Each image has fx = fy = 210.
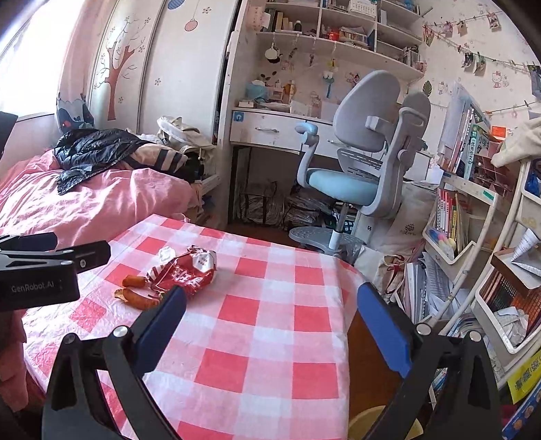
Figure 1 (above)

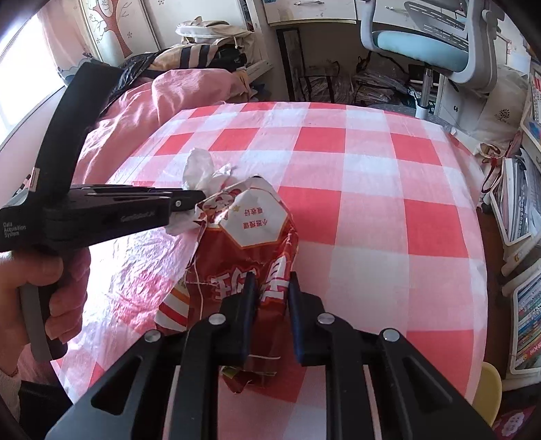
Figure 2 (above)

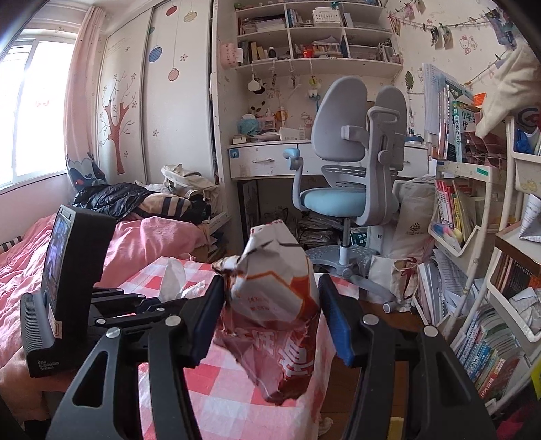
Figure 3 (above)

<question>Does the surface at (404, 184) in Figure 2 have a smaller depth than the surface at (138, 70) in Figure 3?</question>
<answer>yes</answer>
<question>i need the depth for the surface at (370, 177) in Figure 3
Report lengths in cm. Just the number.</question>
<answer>59.4</answer>
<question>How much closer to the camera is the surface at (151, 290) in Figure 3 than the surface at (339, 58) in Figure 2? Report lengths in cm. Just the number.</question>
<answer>64.2</answer>
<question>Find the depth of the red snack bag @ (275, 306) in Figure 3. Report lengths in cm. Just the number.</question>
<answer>10.3</answer>
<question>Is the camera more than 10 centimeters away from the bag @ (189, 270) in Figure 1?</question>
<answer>yes</answer>
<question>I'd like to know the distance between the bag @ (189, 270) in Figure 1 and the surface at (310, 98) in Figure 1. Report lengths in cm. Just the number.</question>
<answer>157.8</answer>
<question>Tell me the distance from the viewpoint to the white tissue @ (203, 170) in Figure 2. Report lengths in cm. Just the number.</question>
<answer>19.3</answer>
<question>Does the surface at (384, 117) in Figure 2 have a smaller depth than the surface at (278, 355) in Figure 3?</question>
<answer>no</answer>
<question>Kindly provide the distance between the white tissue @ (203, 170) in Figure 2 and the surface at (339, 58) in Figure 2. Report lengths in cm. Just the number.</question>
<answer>148.4</answer>
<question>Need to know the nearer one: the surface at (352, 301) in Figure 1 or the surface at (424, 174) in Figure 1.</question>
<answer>surface at (352, 301) in Figure 1</answer>
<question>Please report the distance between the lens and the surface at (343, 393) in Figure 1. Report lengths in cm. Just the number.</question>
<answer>17.7</answer>
